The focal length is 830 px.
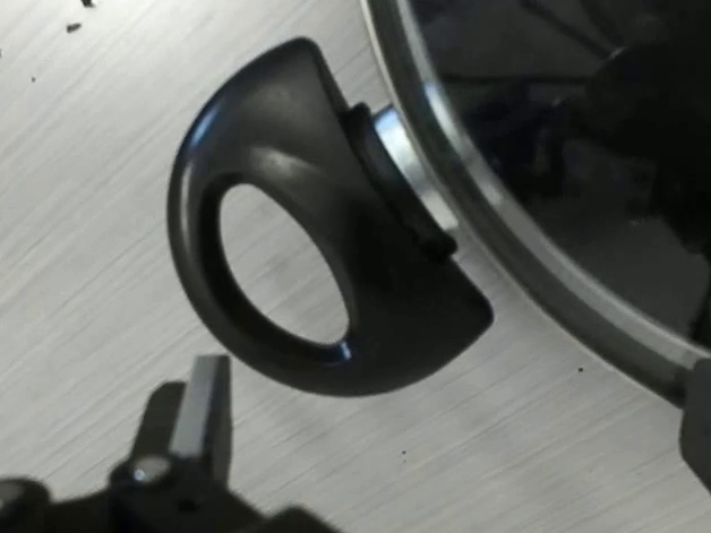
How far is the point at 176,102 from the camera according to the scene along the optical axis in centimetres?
29.2

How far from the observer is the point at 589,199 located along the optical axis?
0.18m

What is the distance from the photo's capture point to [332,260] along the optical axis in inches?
7.26

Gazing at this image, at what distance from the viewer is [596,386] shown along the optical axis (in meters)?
0.31

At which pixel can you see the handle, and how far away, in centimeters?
(394, 281), 18.3 centimeters

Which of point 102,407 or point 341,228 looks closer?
point 341,228

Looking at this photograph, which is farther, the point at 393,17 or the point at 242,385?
the point at 242,385

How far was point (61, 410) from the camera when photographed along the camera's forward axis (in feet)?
1.12

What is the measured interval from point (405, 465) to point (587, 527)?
74mm

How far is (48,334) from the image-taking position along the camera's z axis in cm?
33.1

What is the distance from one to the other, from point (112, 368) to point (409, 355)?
0.18 m

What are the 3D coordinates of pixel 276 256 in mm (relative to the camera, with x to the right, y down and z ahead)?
(-29, -4, 306)

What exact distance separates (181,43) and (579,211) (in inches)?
6.49

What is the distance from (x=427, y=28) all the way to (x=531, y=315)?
0.502 feet

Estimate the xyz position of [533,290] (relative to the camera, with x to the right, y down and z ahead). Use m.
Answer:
(0.037, 0.005, 0.177)

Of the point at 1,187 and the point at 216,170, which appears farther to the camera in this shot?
the point at 1,187

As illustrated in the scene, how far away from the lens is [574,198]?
0.578 ft

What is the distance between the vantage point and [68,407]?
0.34m
